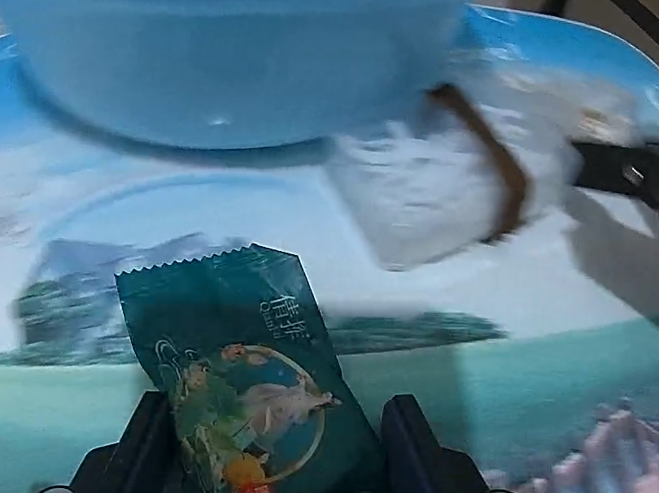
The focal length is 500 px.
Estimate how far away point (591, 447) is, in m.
0.12
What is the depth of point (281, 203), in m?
0.17
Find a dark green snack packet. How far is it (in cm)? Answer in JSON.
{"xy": [283, 463], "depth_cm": 10.8}
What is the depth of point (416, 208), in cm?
14.5
